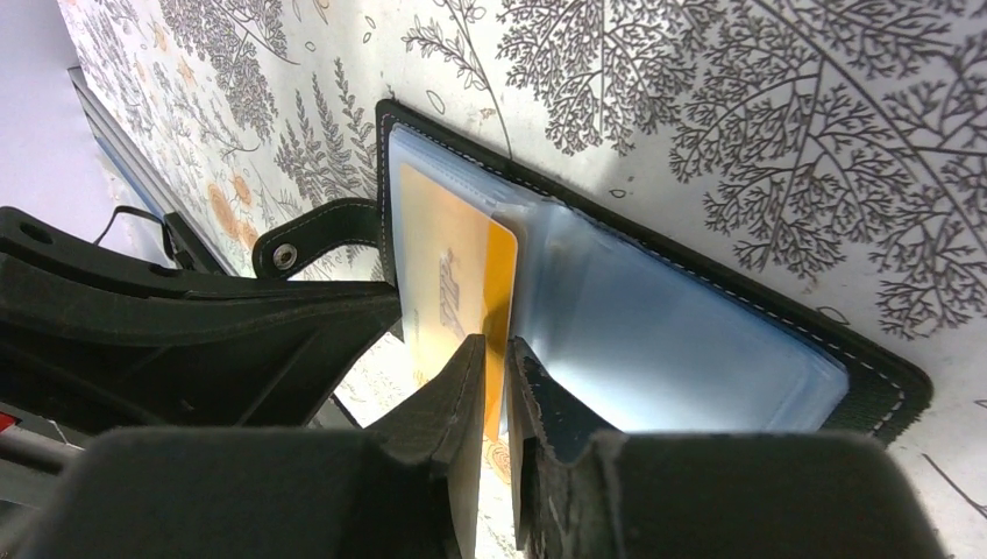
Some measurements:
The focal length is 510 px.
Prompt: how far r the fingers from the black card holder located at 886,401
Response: approximately 9.3 centimeters

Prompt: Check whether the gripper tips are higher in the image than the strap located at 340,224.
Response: no

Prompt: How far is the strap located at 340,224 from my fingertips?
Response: approximately 8.2 centimeters

